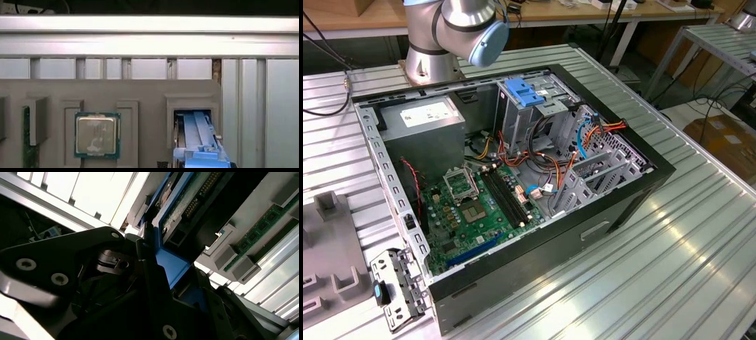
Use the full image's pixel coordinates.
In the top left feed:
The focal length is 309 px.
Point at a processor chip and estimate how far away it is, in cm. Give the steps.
Position in the image: (96, 135)
Edges: (75, 135), (119, 136)
Span in the image = √((119 − 75)² + (136 − 135)²) = 44 px
True span ≈ 3.6 cm
Distance = focal length × true span / span in the image = 309 × 3.6 / 44 = 25.3 cm
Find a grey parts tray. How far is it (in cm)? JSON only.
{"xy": [47, 92], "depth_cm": 26.3}
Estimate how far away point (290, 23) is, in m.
0.276
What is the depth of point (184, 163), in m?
0.132
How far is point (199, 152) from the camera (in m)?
0.141
